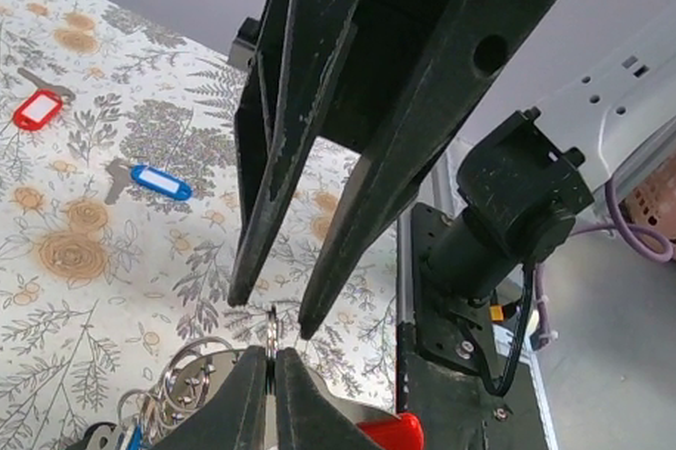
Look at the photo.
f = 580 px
Straight-line range from the fingertips to the red tag at (45, 104): 38cm.
